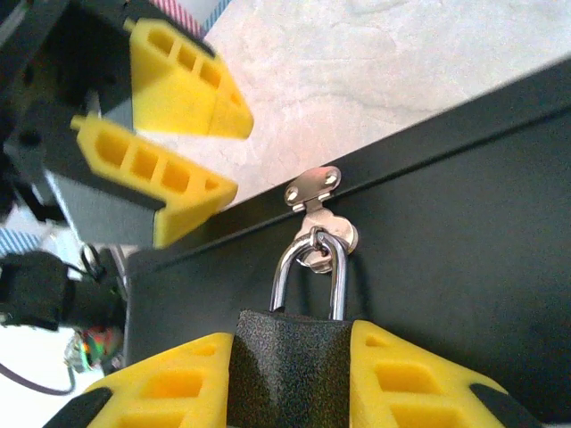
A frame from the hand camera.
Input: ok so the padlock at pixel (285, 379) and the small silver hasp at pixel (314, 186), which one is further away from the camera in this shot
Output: the small silver hasp
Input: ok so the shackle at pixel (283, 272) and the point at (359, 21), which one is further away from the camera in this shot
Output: the point at (359, 21)
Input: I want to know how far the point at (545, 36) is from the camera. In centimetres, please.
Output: about 27.3 centimetres
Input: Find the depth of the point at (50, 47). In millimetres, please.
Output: about 118 millimetres
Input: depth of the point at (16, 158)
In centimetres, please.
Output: about 10.5 centimetres
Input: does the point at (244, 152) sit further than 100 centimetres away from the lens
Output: no
